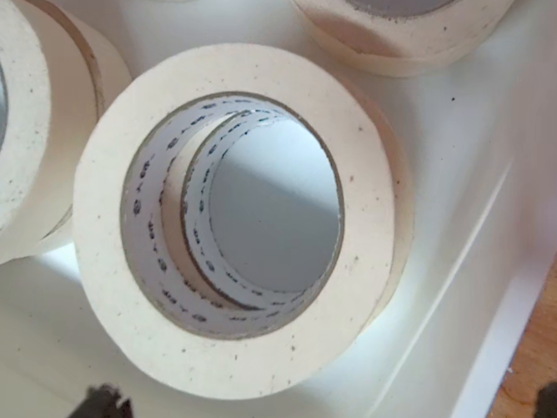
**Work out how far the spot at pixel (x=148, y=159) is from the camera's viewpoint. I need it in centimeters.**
About 22.2 centimeters

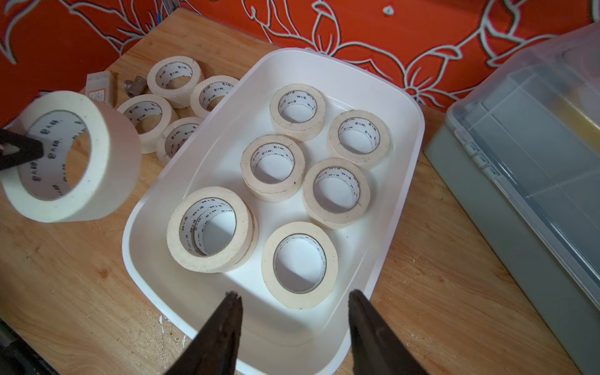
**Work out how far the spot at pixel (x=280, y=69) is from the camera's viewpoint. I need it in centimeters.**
About 44.3 centimeters

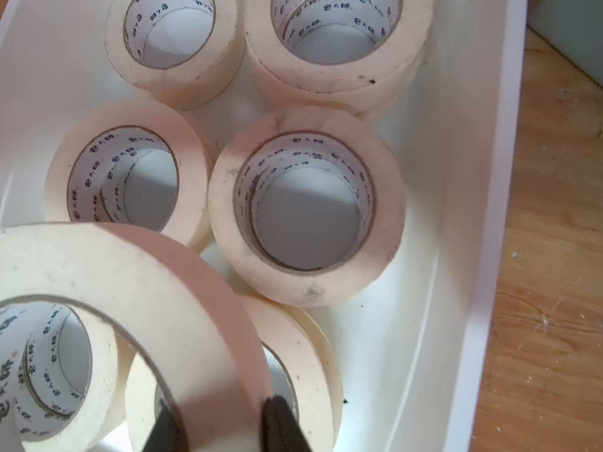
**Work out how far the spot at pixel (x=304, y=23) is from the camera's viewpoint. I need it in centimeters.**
About 29.3 centimeters

